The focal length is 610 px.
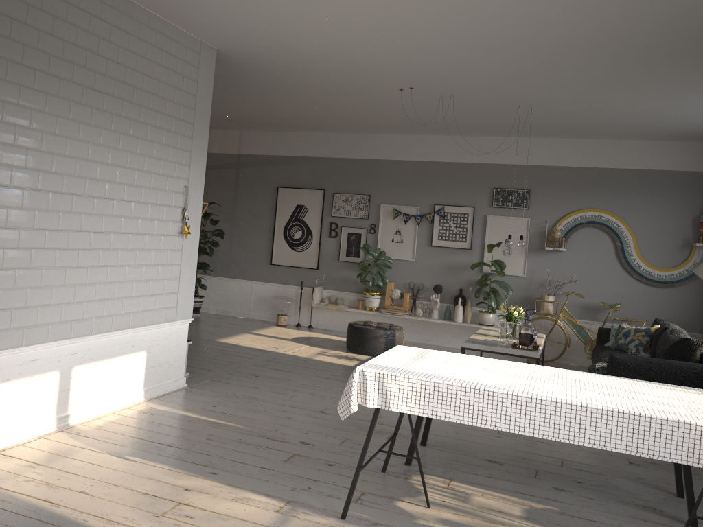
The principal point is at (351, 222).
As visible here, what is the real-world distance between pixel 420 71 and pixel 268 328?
188 inches

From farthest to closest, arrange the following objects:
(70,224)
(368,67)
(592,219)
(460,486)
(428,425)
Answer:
(592,219), (368,67), (428,425), (70,224), (460,486)

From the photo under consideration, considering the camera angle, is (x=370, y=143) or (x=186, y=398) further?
(x=370, y=143)

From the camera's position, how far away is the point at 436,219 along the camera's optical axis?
8720mm

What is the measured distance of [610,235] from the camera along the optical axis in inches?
313

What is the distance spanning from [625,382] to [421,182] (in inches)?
228

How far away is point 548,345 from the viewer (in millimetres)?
8134

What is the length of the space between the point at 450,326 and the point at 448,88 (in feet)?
12.5

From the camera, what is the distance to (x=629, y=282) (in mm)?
7844

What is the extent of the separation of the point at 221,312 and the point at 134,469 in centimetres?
642

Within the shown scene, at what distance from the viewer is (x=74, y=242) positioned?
4021 mm

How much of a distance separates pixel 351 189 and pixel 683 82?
16.3 ft

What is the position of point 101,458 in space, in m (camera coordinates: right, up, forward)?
(-1.48, -1.40, 3.60)

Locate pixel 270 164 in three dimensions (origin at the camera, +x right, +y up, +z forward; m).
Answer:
(-1.30, 0.92, 9.71)

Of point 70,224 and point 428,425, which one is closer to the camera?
point 70,224

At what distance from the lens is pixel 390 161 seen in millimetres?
9023

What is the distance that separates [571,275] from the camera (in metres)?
8.09

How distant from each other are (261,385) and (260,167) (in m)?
4.84

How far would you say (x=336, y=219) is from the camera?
365 inches

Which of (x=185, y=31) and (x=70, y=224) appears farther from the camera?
(x=185, y=31)

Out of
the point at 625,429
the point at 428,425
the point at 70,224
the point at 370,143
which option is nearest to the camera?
the point at 625,429

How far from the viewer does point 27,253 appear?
3685mm

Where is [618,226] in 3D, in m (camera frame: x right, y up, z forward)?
(3.47, -0.05, 7.89)
